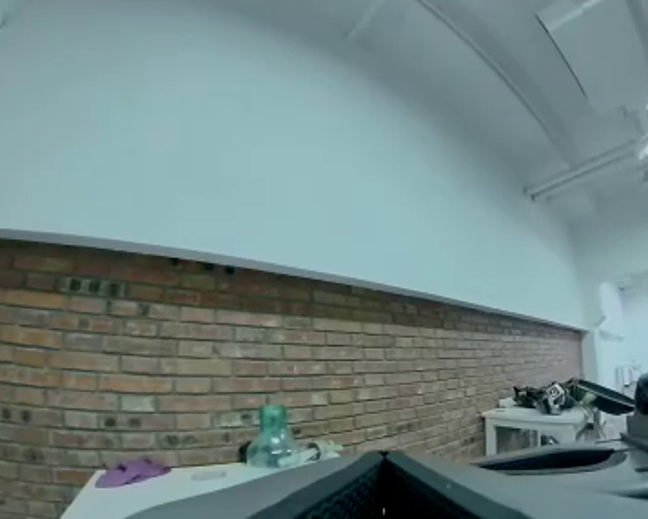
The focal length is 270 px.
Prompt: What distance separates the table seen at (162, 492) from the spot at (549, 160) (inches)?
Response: 151.2in

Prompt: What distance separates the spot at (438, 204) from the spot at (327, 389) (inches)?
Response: 47.3in

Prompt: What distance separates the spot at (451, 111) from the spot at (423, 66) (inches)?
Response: 17.1in

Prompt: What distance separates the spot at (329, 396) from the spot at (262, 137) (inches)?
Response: 42.0in

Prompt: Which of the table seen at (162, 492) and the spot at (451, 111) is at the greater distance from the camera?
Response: the spot at (451, 111)

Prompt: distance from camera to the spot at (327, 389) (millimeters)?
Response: 1015mm

